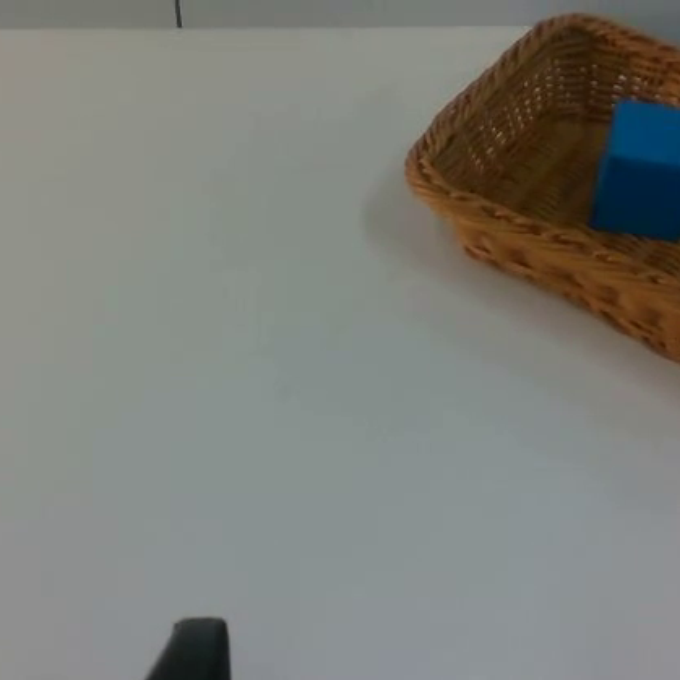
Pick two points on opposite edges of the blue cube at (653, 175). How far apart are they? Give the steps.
Actual size ≈ 6.9 cm
Edge pixels: (643, 234), (665, 106)
Apparent size = √((665 − 643)² + (234 − 106)²) = 130 px
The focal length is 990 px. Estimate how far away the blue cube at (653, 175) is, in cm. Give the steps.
Distance = focal length × actual size ÷ apparent size = 990 × 6.9 ÷ 130 = 52.5 cm
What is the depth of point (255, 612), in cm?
43.6
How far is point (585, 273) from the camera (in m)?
0.50
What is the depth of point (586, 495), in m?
0.47
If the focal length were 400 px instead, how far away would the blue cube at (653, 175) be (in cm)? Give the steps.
Distance = focal length × actual size ÷ apparent size = 400 × 6.9 ÷ 130 = 21.2 cm
